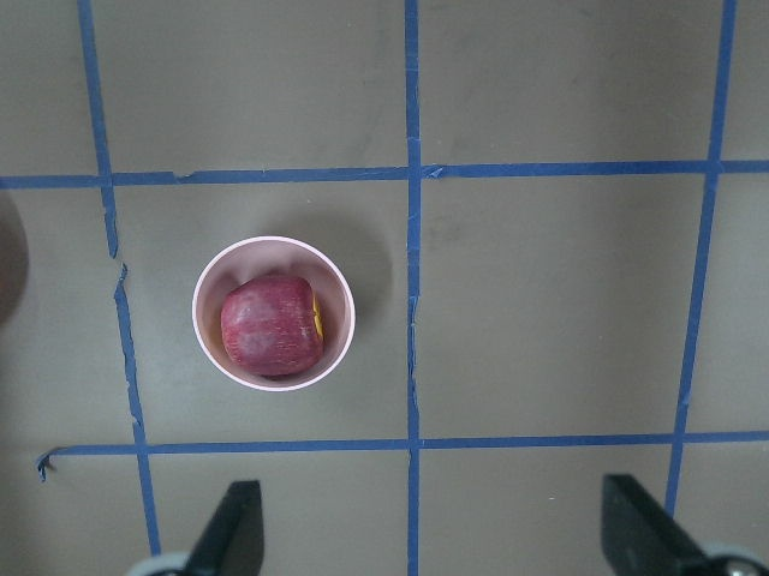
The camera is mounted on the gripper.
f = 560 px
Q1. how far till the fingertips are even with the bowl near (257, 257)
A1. around 29.1 cm

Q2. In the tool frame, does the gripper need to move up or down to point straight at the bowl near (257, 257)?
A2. up

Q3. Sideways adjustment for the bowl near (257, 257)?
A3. left 11.8 cm

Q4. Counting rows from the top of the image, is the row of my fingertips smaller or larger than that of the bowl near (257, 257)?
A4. larger

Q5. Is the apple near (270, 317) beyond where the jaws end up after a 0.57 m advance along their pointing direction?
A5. nope

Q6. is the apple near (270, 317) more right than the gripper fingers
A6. nope

